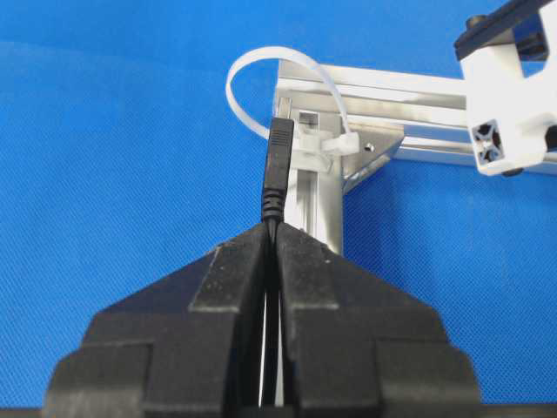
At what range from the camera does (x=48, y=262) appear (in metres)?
0.229

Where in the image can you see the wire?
(277, 170)

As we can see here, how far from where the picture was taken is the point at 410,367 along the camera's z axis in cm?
7.8

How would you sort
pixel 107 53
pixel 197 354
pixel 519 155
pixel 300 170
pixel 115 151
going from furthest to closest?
pixel 107 53, pixel 115 151, pixel 300 170, pixel 519 155, pixel 197 354

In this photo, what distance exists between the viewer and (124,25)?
292mm

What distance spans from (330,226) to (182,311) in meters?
0.130

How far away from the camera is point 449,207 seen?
256 mm

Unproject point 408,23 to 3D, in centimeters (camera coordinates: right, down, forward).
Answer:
(7.3, -10.6, 31.0)

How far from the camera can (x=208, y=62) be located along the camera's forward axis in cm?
28.6

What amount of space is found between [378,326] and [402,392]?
11 mm

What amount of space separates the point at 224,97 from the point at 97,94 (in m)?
0.061

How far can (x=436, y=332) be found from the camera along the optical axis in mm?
83

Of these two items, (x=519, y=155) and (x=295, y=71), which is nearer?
(x=519, y=155)

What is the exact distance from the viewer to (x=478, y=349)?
22.6 cm

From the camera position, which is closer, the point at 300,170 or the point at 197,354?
the point at 197,354

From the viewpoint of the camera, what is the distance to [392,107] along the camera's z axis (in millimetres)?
243

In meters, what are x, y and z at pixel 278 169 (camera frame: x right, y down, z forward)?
(0.001, -0.013, 0.150)

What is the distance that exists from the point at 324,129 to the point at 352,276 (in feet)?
0.445
